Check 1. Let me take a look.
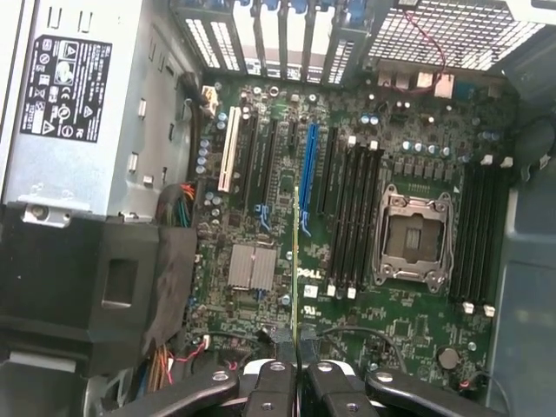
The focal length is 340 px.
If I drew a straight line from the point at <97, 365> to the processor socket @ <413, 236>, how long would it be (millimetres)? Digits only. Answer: 294
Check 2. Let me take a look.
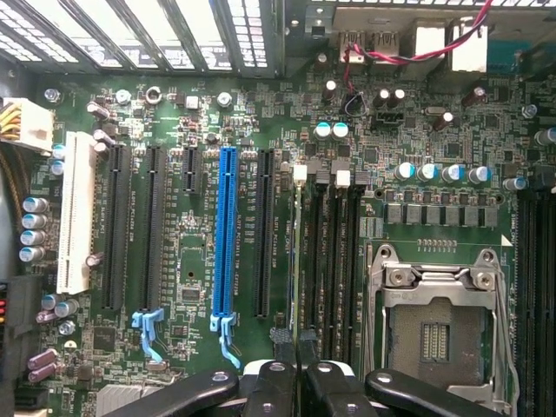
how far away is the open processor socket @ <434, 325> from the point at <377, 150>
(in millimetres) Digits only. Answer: 100
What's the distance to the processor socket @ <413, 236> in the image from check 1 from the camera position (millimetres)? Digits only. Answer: 346
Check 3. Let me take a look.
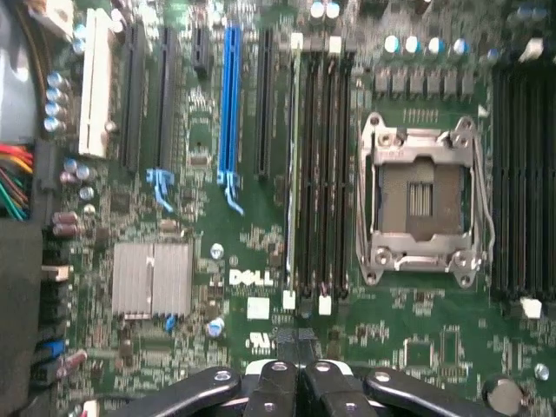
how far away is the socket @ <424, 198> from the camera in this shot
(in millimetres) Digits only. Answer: 204
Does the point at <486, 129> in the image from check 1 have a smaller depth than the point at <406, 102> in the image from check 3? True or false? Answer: False
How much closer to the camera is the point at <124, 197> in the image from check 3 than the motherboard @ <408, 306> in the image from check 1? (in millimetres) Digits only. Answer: 137
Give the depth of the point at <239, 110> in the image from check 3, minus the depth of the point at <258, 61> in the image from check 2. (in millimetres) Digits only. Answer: 34
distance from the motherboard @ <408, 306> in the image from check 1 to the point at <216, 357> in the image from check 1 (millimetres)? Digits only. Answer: 203
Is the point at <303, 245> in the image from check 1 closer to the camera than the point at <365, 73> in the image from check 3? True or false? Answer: False
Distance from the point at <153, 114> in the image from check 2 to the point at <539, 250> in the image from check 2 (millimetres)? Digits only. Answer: 228
